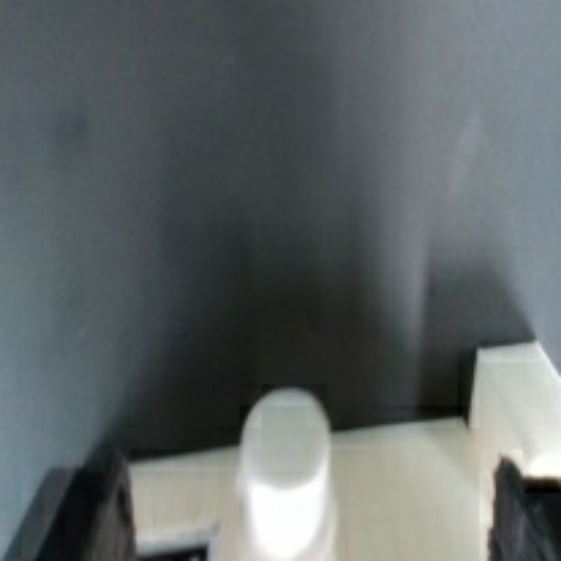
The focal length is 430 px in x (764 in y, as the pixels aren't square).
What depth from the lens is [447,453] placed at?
130 millimetres

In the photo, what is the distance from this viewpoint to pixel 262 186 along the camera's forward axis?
11.2 centimetres

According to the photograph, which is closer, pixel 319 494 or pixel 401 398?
pixel 319 494

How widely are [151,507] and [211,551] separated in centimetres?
2.0

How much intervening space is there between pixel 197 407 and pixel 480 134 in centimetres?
9.0

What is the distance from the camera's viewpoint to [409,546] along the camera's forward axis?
0.113 m

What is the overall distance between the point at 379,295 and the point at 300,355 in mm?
25

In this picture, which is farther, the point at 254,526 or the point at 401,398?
the point at 401,398

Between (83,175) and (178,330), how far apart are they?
3.3cm

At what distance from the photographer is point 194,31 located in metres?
0.100

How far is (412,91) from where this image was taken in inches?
4.26

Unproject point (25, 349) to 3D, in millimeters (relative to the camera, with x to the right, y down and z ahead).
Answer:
(-69, 11, 118)

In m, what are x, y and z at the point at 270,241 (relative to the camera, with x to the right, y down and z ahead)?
(-0.003, -0.006, 0.116)

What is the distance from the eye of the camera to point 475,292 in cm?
12.6

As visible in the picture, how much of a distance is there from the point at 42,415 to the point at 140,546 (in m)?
0.036

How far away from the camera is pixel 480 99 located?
11.0cm

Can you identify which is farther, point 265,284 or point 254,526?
point 265,284

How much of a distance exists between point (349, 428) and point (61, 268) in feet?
0.284

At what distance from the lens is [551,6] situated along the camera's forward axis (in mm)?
106

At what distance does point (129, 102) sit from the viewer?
0.103 metres

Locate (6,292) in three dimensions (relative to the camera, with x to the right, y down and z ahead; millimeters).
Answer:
(-71, 2, 113)
